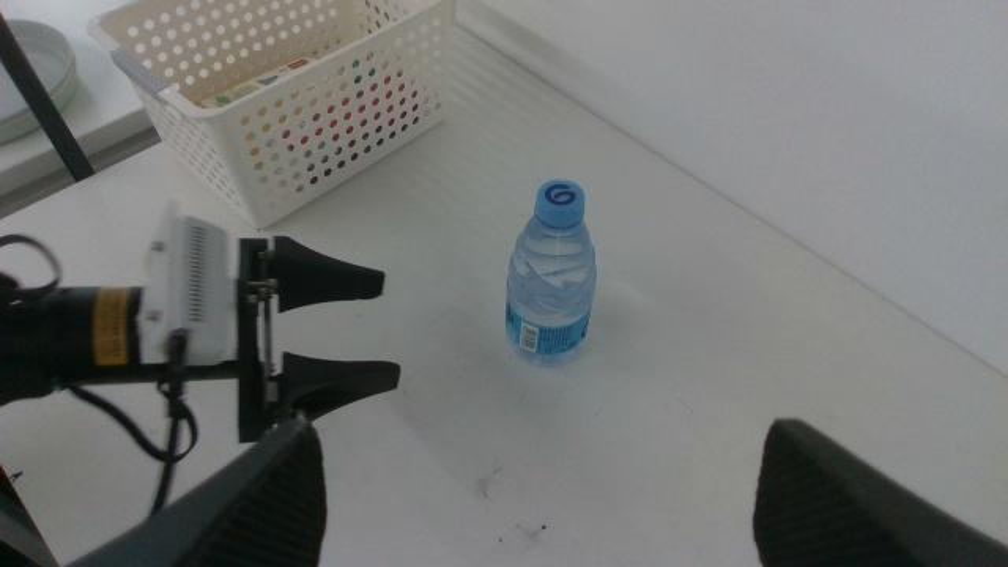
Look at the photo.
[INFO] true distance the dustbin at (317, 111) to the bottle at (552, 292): 10 in.
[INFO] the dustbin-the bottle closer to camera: The bottle.
